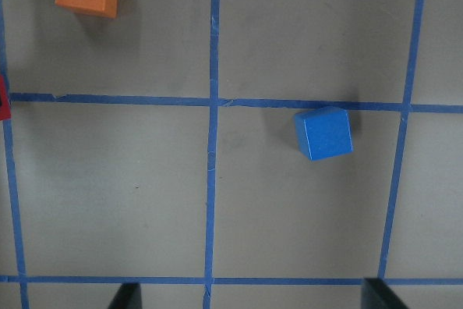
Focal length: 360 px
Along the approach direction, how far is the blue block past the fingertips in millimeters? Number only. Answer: 244
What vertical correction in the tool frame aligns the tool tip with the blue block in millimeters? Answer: 63 up
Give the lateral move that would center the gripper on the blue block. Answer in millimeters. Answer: 98 to the right
